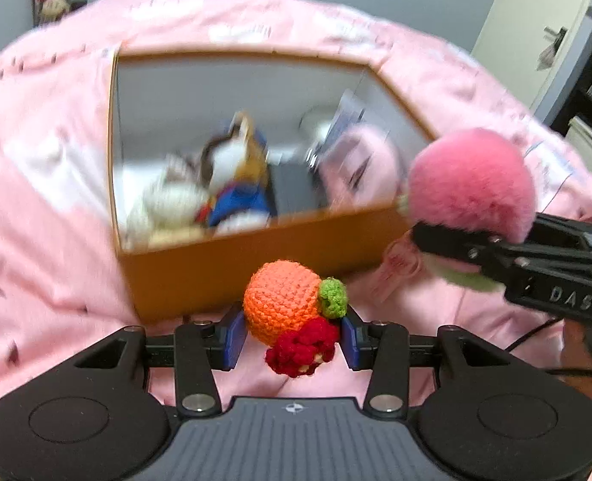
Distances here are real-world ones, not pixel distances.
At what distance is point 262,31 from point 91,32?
0.433m

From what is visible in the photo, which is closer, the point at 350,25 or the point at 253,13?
the point at 253,13

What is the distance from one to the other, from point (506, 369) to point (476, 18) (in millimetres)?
3038

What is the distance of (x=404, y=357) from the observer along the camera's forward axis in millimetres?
81

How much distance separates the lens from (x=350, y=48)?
0.707 metres

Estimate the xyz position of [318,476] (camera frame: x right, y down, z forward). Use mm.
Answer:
(4, 40, 43)

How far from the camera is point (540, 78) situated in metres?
1.585

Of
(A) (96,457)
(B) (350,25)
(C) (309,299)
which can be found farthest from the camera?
(B) (350,25)

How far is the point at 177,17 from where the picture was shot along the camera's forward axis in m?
0.636

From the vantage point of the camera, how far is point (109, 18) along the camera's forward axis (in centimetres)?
56.7

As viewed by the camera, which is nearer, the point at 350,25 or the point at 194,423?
the point at 194,423

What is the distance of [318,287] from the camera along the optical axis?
0.437 ft

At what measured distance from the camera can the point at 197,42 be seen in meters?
0.544

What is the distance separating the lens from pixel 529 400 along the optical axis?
0.051 meters

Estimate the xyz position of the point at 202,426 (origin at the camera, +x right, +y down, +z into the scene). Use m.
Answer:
(-0.019, 0.037, 0.055)

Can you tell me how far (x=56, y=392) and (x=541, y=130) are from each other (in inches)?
26.67

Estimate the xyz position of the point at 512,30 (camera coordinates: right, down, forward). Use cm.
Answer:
(174.6, -167.0, 169.7)

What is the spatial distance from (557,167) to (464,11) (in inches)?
97.80

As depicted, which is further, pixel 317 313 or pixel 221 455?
pixel 317 313

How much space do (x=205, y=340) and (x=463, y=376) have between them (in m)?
0.081

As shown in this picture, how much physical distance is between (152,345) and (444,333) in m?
0.093

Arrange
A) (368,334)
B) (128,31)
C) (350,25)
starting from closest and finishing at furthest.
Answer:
(368,334) < (128,31) < (350,25)

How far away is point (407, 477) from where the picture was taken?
0.134 ft
